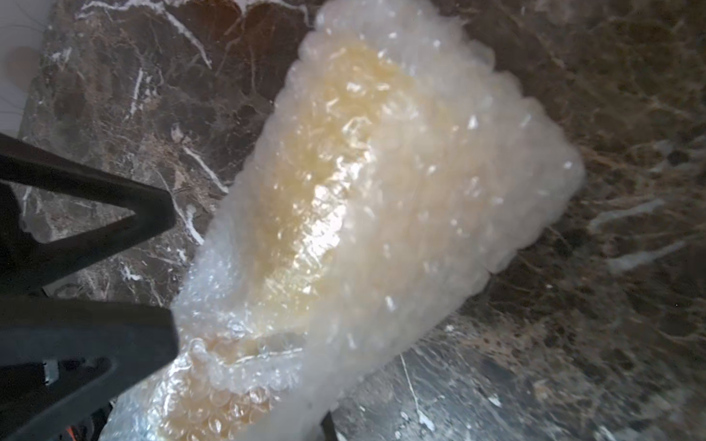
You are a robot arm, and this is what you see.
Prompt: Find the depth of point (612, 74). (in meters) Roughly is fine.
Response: The depth is 0.15m.

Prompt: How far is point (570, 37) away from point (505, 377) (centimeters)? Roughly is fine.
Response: ~14cm

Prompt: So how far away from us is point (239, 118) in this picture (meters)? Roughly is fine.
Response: Close to 0.23m.

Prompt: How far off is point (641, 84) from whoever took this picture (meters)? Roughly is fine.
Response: The camera is 0.15m from point (641, 84).

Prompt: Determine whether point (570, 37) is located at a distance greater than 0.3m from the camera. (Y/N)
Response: N

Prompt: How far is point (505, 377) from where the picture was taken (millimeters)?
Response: About 154mm from the camera.

